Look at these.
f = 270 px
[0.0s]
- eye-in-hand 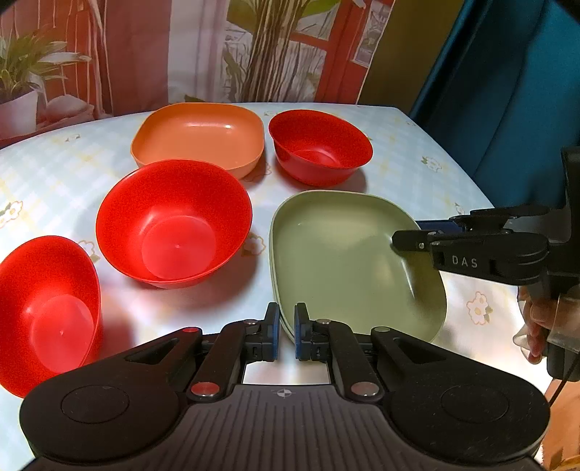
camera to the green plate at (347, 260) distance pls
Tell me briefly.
223 mm.
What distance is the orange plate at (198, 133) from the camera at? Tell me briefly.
Approximately 321 mm.
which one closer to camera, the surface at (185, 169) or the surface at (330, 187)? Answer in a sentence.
The surface at (185, 169) is closest.
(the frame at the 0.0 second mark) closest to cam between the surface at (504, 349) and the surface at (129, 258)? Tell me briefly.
The surface at (129, 258), I think.
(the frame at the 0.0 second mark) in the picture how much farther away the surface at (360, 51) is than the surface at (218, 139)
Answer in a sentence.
The surface at (360, 51) sits 111 mm further back.
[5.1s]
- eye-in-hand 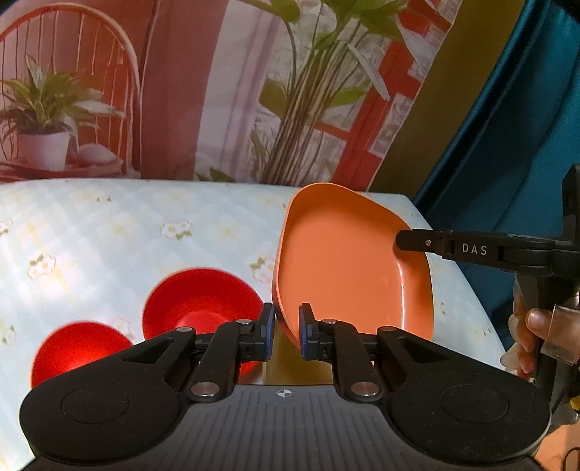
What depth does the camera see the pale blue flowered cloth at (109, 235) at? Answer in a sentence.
I'd say 319 mm.
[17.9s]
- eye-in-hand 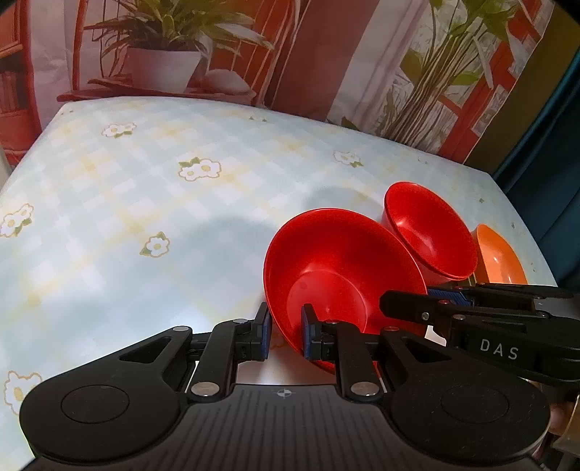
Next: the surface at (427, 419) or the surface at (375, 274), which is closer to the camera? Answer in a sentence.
The surface at (427, 419) is closer.
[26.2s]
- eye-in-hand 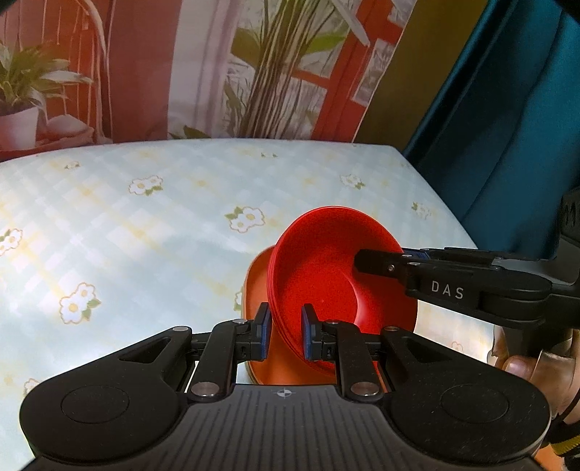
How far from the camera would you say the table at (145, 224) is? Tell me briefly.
Estimated at 279 mm.
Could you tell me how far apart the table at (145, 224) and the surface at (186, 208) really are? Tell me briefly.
Roughly 55 mm.
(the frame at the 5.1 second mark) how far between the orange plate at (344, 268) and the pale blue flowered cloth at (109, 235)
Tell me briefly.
About 310 mm apart.
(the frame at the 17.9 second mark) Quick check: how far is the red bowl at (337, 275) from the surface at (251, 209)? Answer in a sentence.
That's roughly 103 mm.
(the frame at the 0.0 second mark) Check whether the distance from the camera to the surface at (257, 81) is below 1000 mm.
yes
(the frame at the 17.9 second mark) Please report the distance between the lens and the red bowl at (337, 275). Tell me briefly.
Roughly 216 mm.
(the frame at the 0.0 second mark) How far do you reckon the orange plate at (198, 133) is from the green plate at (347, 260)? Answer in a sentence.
It's about 249 mm.
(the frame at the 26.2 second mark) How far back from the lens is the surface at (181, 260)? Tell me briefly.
Roughly 266 mm.
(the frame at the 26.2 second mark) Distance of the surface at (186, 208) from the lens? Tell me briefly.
About 310 mm.
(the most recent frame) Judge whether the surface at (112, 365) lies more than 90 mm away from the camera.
no
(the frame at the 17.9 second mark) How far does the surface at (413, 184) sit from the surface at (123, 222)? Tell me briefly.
Around 293 mm.
